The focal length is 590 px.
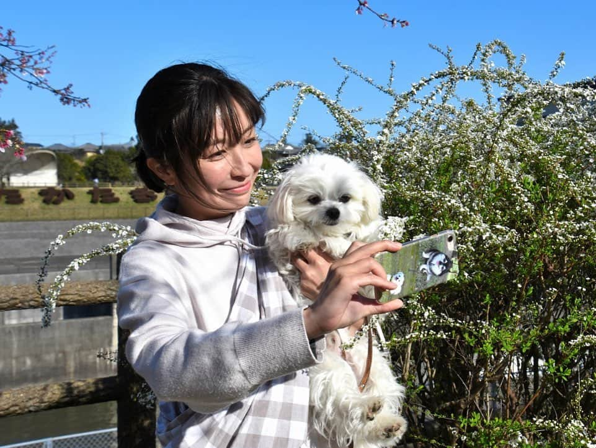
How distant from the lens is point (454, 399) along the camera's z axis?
9.60 feet

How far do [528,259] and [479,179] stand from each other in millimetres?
469

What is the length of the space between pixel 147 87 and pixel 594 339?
76.2 inches

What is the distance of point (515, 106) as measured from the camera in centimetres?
263

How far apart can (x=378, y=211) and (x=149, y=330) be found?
1.23 metres

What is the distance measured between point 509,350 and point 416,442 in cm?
86

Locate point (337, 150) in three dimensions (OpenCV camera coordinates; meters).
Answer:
(0.21, -0.39, 3.11)

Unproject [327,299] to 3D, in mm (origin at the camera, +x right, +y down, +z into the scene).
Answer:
(59, 150, 1164)

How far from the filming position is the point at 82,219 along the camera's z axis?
1581 inches

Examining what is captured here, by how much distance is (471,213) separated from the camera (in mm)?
2473

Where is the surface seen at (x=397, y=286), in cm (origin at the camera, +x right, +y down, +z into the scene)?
(24, 15, 141)

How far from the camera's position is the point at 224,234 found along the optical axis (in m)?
1.64

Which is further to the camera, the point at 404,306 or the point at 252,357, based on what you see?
the point at 404,306

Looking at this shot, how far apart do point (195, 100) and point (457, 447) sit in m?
2.14

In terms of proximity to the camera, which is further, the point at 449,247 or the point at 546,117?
the point at 546,117

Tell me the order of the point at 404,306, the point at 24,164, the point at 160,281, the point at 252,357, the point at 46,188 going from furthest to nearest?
the point at 24,164 → the point at 46,188 → the point at 404,306 → the point at 160,281 → the point at 252,357

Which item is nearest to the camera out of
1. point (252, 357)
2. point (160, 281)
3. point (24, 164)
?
point (252, 357)

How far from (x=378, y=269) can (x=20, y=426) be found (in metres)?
15.4

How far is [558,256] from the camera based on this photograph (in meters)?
2.64

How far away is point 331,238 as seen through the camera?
2.12 m

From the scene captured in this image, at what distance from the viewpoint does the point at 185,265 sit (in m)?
1.53

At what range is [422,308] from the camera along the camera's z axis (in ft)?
7.76

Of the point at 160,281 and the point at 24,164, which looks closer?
the point at 160,281
